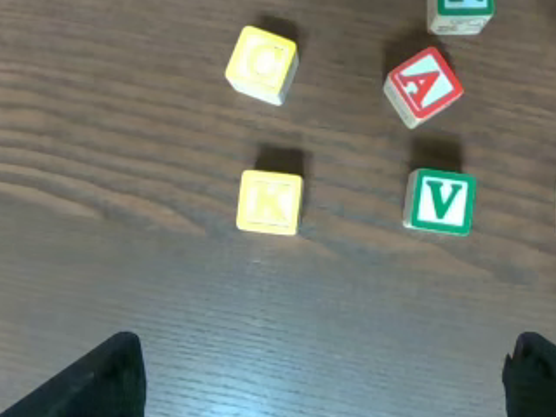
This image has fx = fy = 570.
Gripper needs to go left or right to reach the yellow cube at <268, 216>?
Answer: The yellow cube at <268, 216>? left.
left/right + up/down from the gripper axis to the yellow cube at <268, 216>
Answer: Shift 2.6 centimetres to the left and 7.4 centimetres down.
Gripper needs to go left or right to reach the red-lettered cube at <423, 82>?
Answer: The red-lettered cube at <423, 82>? right.
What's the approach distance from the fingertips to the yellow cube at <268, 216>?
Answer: That'd be 17.2 centimetres.
